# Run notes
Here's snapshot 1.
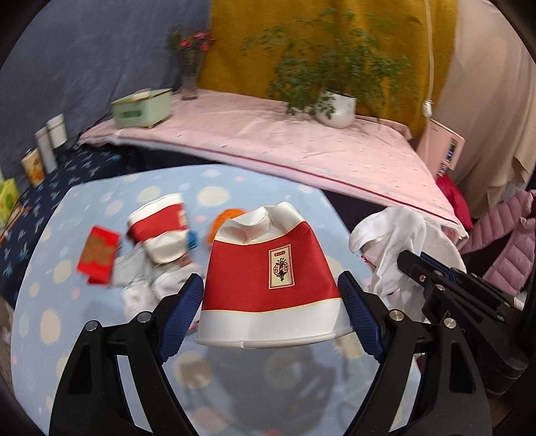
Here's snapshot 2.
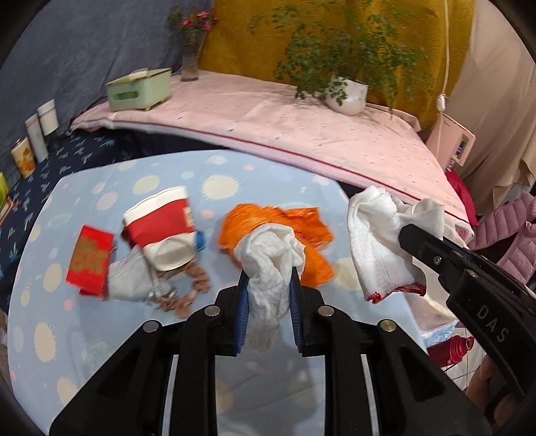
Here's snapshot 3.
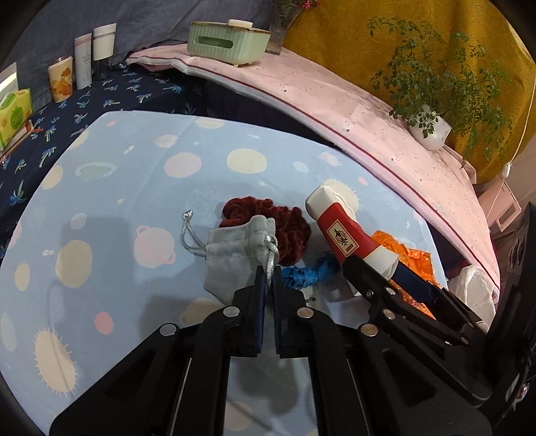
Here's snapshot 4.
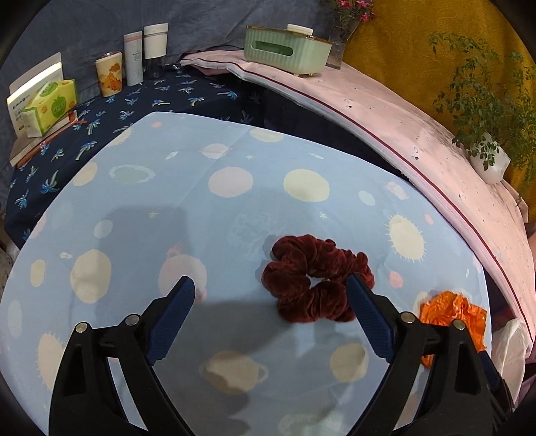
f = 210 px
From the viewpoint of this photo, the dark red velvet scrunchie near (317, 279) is 15.1 cm away.
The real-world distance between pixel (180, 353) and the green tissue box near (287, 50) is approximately 52.9 cm.
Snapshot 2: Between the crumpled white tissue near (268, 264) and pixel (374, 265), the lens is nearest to the crumpled white tissue near (268, 264).
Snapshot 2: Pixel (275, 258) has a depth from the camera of 10.9 cm.
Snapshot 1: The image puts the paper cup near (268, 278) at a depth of 10.6 cm.
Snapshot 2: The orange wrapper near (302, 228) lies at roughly 28.9 cm from the camera.
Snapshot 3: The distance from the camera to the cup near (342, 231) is 15.3 cm.
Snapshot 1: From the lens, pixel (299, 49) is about 64.4 cm away.
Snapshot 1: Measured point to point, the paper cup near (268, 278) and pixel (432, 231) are 46.7 cm apart.
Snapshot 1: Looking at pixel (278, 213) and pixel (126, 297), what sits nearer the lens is pixel (278, 213).
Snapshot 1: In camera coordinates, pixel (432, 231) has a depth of 37.1 cm.
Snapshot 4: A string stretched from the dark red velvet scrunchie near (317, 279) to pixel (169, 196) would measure 16.0 cm.
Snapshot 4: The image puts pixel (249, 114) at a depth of 51.8 cm.
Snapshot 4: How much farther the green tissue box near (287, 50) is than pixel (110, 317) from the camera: 23.4 cm.
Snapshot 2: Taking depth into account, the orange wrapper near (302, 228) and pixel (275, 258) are 18.5 cm apart.
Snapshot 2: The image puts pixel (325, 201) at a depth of 35.0 cm.
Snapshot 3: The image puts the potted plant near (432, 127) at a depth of 47.7 cm.
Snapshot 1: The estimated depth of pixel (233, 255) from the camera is 12.2 cm.
